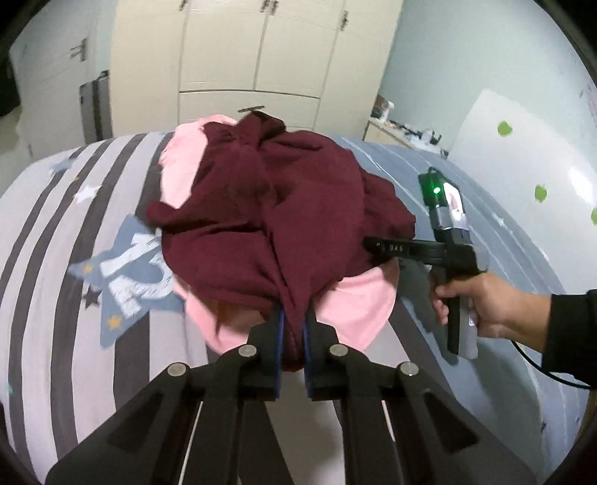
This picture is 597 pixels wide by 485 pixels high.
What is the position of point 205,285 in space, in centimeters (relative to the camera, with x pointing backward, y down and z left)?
(-15.9, 3.1, 6.4)

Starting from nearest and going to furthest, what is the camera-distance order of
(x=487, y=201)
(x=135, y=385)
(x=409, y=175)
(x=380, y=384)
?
(x=380, y=384) → (x=135, y=385) → (x=409, y=175) → (x=487, y=201)

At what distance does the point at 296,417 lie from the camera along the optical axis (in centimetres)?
15.7

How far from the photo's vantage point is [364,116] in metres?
1.290

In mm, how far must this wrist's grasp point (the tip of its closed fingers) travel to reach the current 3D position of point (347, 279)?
140

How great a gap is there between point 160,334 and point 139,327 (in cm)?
2.6

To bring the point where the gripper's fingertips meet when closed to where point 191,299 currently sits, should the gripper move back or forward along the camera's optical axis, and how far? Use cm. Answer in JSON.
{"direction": "forward", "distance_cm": 5.4}

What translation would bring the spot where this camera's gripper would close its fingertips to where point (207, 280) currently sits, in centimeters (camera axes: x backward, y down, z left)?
(-2.8, -0.8, 6.3)

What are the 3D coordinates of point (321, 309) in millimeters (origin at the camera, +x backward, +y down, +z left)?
(-228, 67, -29)

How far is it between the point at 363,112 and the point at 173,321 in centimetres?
153.0

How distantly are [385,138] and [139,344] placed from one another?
4.593ft

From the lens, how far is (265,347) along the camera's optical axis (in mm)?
83

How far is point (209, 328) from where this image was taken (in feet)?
0.599

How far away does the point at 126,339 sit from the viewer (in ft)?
0.554

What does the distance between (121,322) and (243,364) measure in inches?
7.78

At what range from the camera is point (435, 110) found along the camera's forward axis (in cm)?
110.3

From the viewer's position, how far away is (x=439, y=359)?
214 millimetres

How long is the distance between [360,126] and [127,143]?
1364mm

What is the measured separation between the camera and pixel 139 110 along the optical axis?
832 millimetres

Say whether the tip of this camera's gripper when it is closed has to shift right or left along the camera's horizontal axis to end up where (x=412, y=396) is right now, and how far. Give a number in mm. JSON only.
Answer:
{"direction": "right", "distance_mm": 36}

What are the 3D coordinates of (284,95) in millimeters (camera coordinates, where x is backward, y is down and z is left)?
(-1068, -820, 45)

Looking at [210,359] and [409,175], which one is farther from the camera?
[409,175]

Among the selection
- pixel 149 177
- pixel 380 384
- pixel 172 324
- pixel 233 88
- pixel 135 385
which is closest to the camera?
pixel 380 384

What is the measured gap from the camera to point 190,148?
1.214ft

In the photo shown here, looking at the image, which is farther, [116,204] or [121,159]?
[121,159]

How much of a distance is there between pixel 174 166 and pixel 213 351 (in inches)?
12.23

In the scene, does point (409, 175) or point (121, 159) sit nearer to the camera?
point (121, 159)
